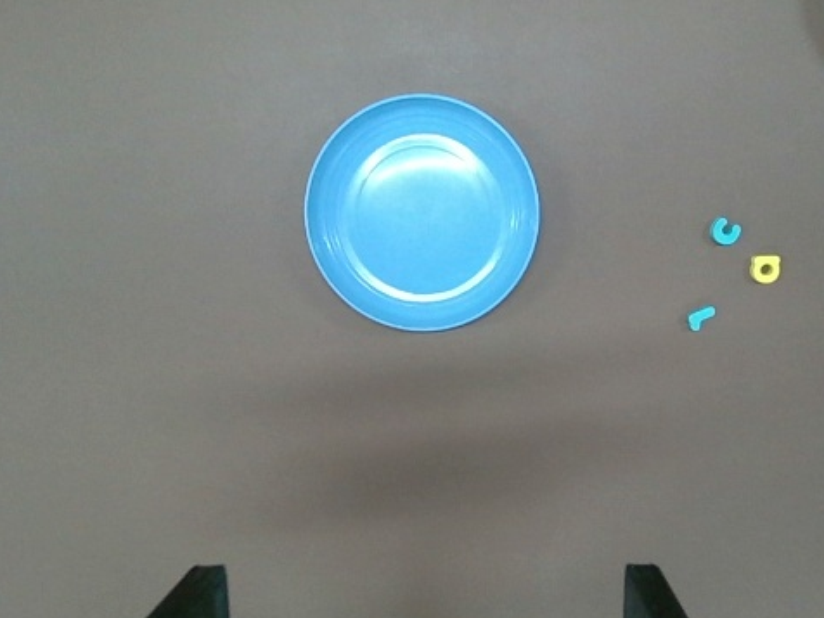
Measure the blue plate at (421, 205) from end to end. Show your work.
Physical size ~ 19.8 cm
Opposite edges: (305, 212), (539, 212)
Apparent size = 539 - 305 = 234 px
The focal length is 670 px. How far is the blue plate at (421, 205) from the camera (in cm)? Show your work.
Distance from the camera = focal length * physical size / apparent size = 670 * 19.8 / 234 = 56.7 cm
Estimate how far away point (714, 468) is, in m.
0.65
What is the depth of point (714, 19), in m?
0.57
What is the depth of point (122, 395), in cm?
60.5
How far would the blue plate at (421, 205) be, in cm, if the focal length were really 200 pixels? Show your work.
Distance from the camera = focal length * physical size / apparent size = 200 * 19.8 / 234 = 16.9 cm
